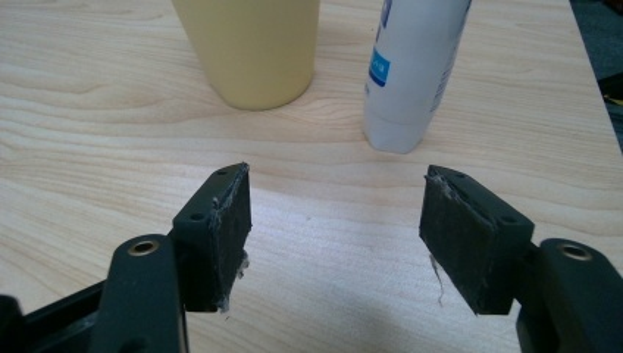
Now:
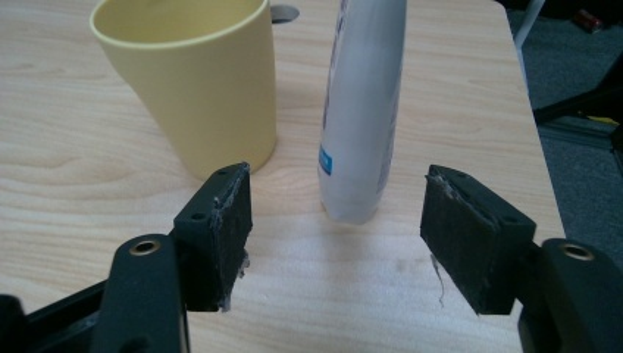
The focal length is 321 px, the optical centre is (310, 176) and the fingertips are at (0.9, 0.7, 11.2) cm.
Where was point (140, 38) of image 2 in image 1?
out of view
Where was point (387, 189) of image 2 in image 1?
[433, 122]
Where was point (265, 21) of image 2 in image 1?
out of view
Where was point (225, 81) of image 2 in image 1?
out of view
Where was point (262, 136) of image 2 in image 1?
[299, 72]
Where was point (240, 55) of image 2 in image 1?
out of view
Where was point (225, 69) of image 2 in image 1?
out of view
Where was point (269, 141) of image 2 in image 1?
[307, 76]
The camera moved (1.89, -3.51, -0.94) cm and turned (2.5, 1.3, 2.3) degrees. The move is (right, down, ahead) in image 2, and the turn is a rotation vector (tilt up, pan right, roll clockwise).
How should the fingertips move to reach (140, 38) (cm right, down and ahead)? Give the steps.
In image 1: out of view, so can't triangulate
Depth ≈ 18.3 cm
Right of the camera = (x − centre x) × depth ÷ focal length = (140 − 310) × 18.3 ÷ 321 = -9.7 cm
Down from the camera = (y − centre y) × depth ÷ focal length = (38 − 176) × 18.3 ÷ 321 = -7.9 cm
Offset = (right, down, depth) − fingertips = (-9.7, -7.9, 18.3) − (0.9, 0.7, 11.2) = (-10.6, -8.6, 7.1) cm
Between the fingers? no
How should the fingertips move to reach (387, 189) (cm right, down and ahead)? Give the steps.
In image 1: (433, 122)
Lens distortion: small
Corrected for the turn = (433, 122) rotated by (-2.5, -1.3, -2.3) degrees = (422, 132)
Parallax in y = 132 − 189 = -57 px
Pixels from centre = 132 − 176 = -44 px
Depth = (focal length × move down − pixels from centre × move ahead) ÷ parallax = (321 × (-3.51) − (-44) × (-0.94)) ÷ (-57) = (-1126.71 − 41.36) ÷ (-57) = -1168.07 ÷ (-57) = 20.5 cm
Right of the camera = (x − centre x) × depth ÷ focal length = (387 − 310) × 20.5 ÷ 321 = 4.9 cm
Down from the camera = (y − centre y) × depth ÷ focal length = (189 − 176) × 20.5 ÷ 321 = 0.8 cm
Offset = (right, down, depth) − fingertips = (4.9, 0.8, 20.5) − (0.9, 0.7, 11.2) = (4.0, 0.1, 9.3) cm
Between the fingers? no
